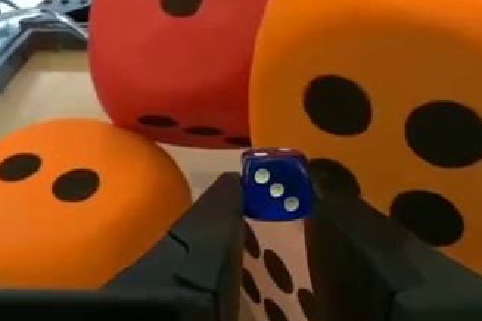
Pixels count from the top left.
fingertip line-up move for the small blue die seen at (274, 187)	right by 0.1 centimeters, up by 0.5 centimeters
